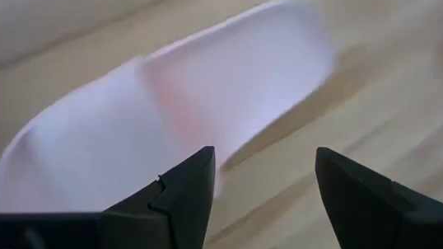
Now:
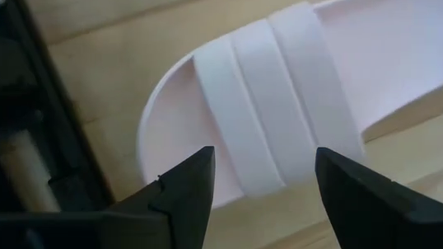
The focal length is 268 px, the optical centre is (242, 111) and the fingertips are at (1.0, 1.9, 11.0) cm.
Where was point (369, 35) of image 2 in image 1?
[217, 74]
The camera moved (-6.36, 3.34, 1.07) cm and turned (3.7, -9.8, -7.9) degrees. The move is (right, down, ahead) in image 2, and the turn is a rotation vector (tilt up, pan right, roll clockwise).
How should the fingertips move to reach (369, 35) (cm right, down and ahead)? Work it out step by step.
Match in image 1: (217, 74)
Lens distortion: small
Without the rotation = (217, 74) rotated by (-3.7, 9.8, 7.9) degrees = (267, 92)
Parallax in x = 267 − 369 = -102 px
Pixels from centre = 267 − 242 = 25 px
Depth = (focal length × move right − pixels from centre × move ahead) ÷ parallax = (268 × (-6.36) − 25 × 1.07) ÷ (-102) = (-1704.48 − 26.75) ÷ (-102) = -1731.23 ÷ (-102) = 17.0 cm
Right of the camera ≈ 8.2 cm
Down from the camera ≈ -4.9 cm
From the fingertips = (right, down, depth) − fingertips = (8.2, -4.9, 17.0) − (1.0, 1.9, 11.0) = (7.2, -6.8, 6.0) cm
Would the fingertips close on that exact spot? no
